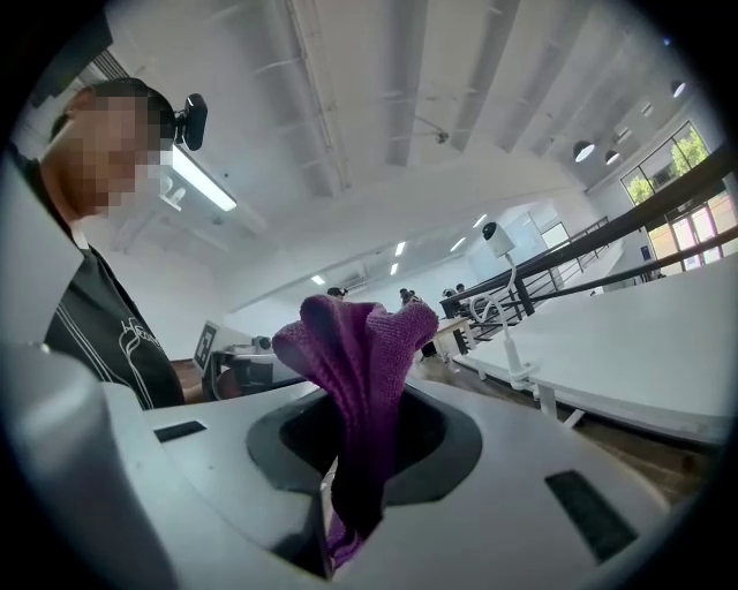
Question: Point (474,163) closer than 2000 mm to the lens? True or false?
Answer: false

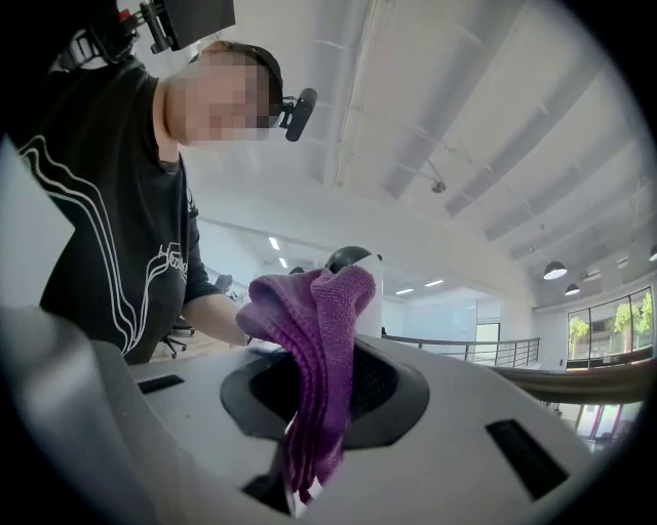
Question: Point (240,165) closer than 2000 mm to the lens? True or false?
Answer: false

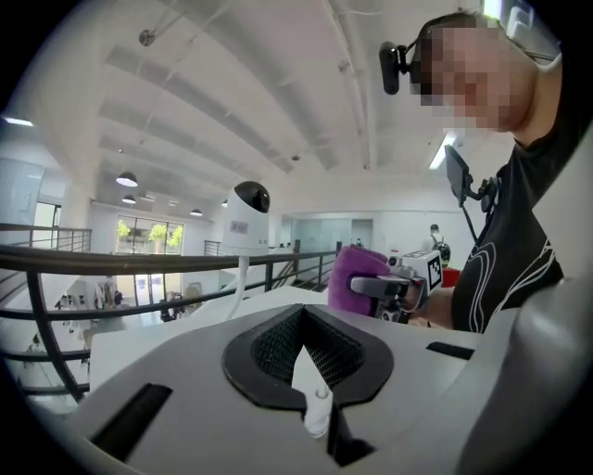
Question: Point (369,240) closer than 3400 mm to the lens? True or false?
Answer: false

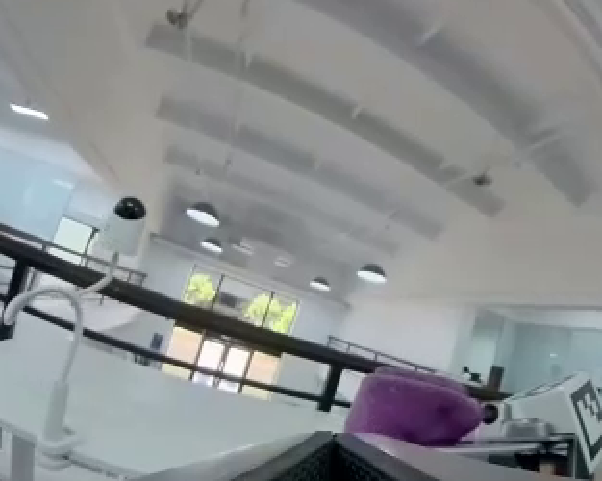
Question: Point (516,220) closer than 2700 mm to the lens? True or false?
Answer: false

